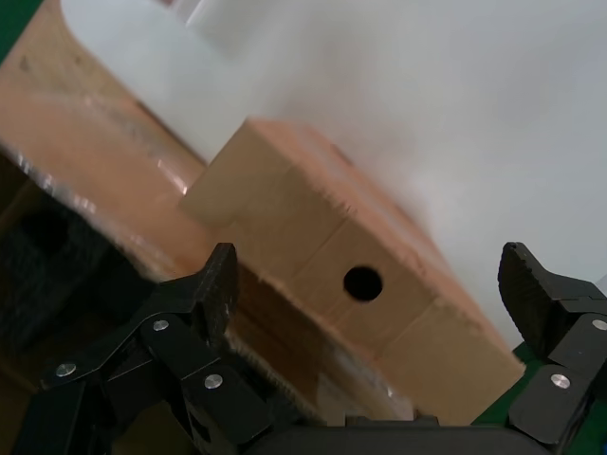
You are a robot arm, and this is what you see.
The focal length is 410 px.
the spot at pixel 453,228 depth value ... 44.2 cm.
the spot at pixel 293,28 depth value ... 39.1 cm.
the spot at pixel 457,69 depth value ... 39.0 cm.
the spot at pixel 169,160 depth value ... 38.9 cm.
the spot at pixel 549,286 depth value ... 12.0 cm.
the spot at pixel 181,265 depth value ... 26.9 cm.
